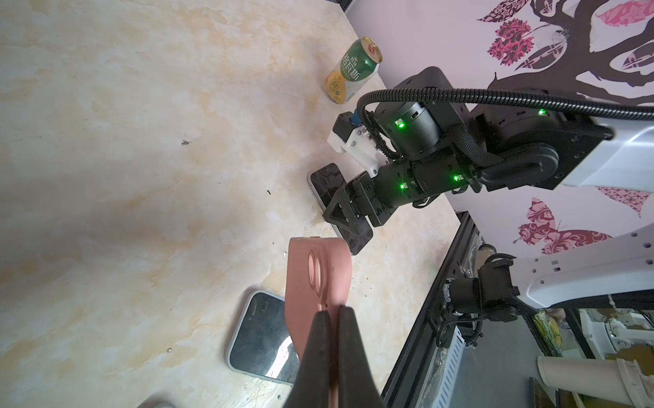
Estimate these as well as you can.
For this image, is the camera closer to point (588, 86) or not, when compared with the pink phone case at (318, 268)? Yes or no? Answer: no
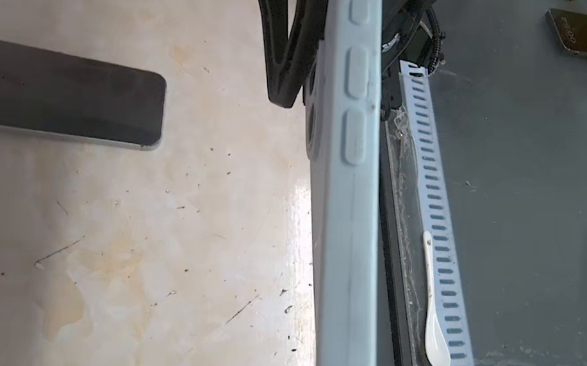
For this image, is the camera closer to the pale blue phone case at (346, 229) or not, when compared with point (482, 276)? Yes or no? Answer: yes
